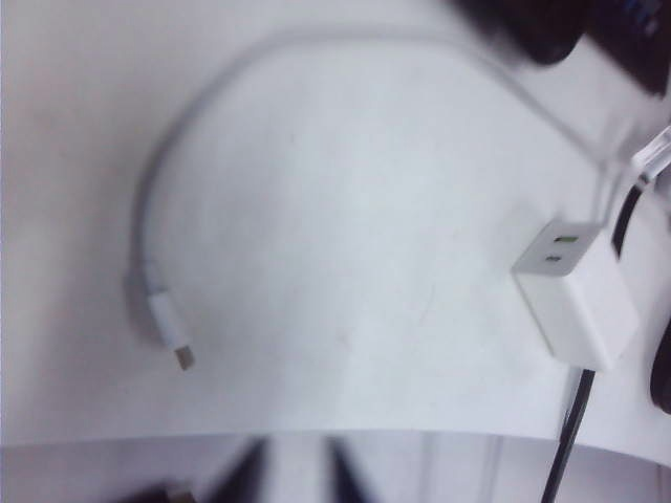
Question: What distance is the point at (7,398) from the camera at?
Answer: About 5.2 inches.

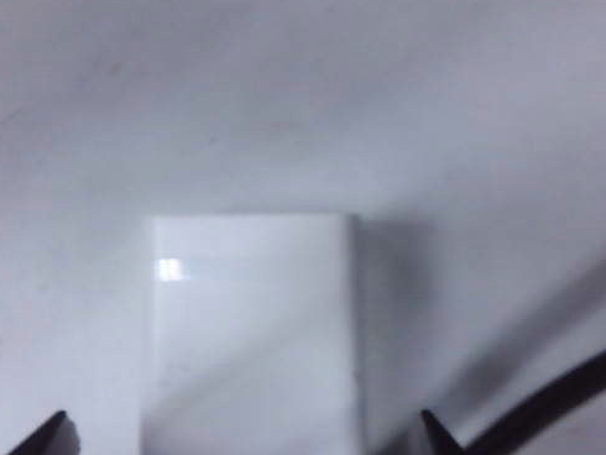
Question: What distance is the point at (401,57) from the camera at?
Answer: About 5.3 inches.

